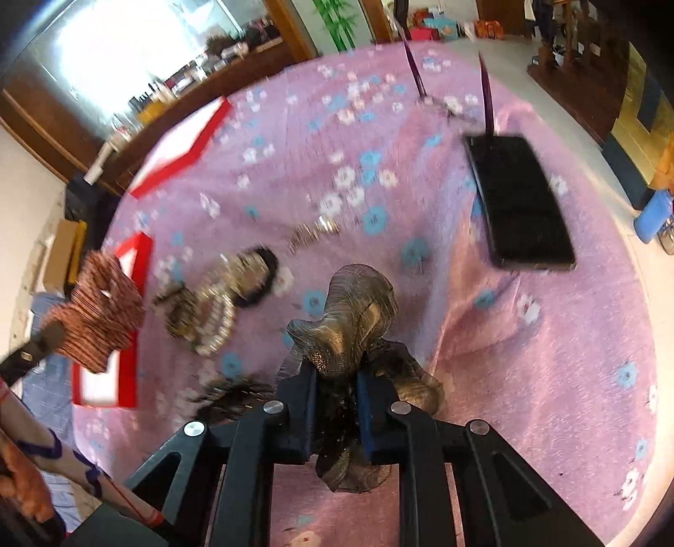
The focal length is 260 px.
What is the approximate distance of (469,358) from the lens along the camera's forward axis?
0.145 m

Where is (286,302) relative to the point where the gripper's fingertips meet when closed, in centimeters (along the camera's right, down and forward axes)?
(-3.9, -2.7, 8.1)

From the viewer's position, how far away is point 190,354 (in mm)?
227

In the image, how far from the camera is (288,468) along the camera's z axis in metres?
0.156

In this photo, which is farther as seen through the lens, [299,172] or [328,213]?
[299,172]

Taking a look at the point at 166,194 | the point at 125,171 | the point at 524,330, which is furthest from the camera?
the point at 125,171

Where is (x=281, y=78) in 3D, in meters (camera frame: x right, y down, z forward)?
(-0.123, -0.508, 0.456)

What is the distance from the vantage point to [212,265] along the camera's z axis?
0.263m

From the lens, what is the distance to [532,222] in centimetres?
15.5

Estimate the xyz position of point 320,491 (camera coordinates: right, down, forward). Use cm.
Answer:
(-0.9, 14.0, 14.0)

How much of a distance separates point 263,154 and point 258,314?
0.789ft

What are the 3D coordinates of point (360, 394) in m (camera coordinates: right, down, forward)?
(0.010, 0.038, 0.090)

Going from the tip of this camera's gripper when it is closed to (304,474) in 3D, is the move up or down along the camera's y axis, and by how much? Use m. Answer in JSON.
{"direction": "down", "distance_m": 0.094}

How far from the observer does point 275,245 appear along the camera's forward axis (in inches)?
9.41

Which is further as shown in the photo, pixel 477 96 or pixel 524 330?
pixel 477 96

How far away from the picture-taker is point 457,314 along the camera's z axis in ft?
0.491

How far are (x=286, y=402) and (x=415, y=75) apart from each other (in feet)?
1.231

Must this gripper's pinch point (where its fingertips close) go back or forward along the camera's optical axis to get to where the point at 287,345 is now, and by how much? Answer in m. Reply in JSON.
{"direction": "forward", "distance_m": 0.066}

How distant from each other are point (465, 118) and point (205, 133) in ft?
1.568

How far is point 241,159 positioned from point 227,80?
0.543 m

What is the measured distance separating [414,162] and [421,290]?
135mm

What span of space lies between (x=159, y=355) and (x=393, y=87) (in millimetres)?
488

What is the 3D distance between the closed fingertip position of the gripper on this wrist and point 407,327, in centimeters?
6.4

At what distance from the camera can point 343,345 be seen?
0.103m

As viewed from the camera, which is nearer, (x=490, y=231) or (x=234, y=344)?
(x=490, y=231)

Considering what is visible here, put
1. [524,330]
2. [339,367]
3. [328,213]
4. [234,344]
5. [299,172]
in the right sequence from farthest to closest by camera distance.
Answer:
[299,172], [328,213], [234,344], [524,330], [339,367]

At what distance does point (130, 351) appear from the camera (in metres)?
0.250
